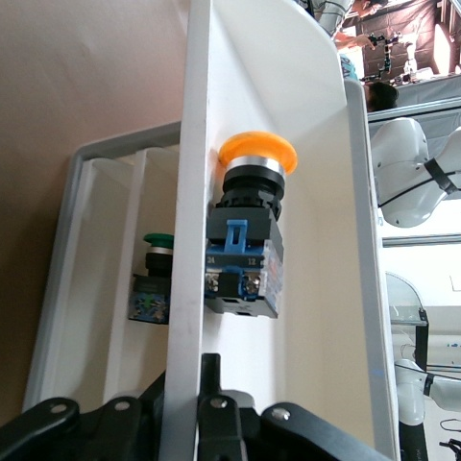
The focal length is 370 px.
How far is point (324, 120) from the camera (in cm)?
28.2
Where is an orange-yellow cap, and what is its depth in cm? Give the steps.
Pixel: (249, 143)
Opposite edges: (221, 146), (296, 155)
Apparent span = sqrt((296 - 221)^2 + (155 - 146)^2) = 76 px
Real span ≈ 4.2 cm
Distance = focal length * real span / apparent span = 370 * 4.2 / 76 = 20.4 cm
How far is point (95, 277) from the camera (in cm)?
35.8
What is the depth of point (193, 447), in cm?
11.5
